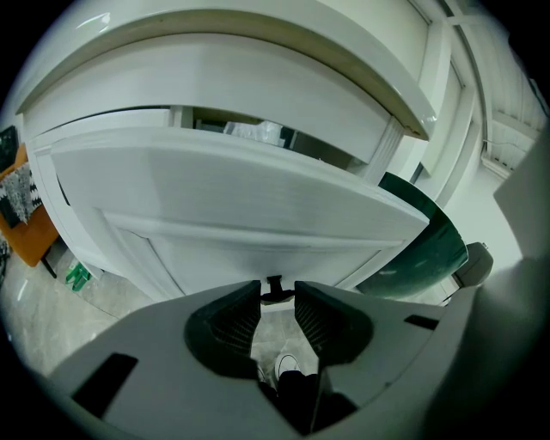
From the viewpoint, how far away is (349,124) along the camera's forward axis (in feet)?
0.455

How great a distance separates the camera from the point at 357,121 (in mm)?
136

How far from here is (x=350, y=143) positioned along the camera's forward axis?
0.156 metres

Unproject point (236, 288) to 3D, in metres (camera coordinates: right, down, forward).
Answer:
(-0.026, 0.047, 0.079)

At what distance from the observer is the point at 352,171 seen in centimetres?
20.1

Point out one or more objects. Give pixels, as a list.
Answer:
- small dark drawer knob (275, 286)
- white drawer (232, 198)

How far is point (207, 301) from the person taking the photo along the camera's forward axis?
6.0 cm

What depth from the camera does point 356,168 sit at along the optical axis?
196mm

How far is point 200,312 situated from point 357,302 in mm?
80

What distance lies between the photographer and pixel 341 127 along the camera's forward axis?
141mm

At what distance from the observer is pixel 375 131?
14.5cm

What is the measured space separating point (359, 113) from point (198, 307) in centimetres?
25.3

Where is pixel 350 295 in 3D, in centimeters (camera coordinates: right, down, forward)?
(4.4, 4.5, 6.4)
